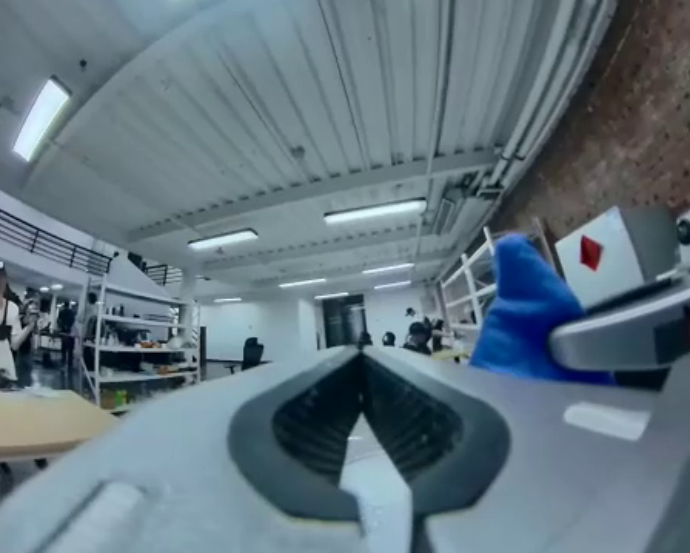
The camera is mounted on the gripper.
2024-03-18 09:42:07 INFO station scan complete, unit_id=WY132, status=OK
Compute the depth of the point at (495, 134) in camera coordinates. Measure in centimetres. Leave out the unit.
179
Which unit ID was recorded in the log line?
WY132
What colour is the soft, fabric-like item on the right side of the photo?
Bright blue
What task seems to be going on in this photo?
A robot gripper seems to be handling a piece of soft fabric.
Camera distance of the cloth at pixel (524, 315), in centimetres? Leave out the unit.
12
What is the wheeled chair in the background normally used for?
It is normally used for sitting on, such as when working at a desk.
